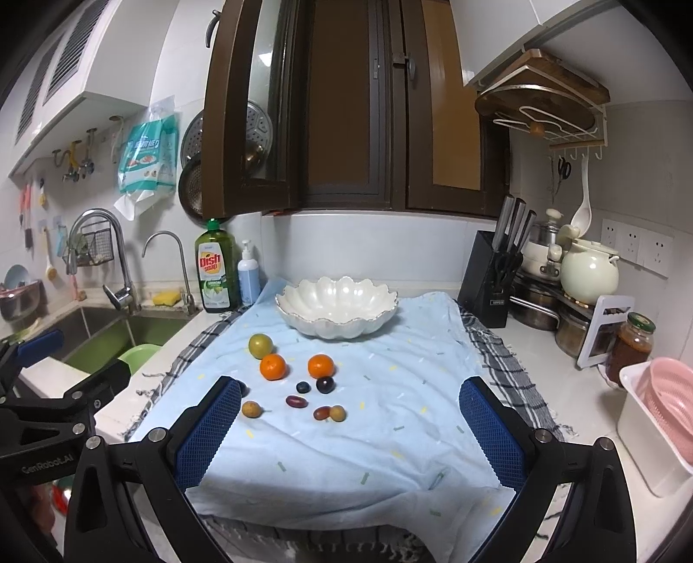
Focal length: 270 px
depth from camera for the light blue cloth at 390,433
Approx. 31.8 cm.

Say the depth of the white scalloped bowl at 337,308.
Approx. 69.1 cm.

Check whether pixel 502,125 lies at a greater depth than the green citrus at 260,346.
Yes.

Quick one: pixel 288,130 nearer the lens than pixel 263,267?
Yes.

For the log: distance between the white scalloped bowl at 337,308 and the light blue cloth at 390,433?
Approx. 41.1 cm.

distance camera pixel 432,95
Approx. 62.1 cm.

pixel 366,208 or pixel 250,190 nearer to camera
Pixel 250,190.

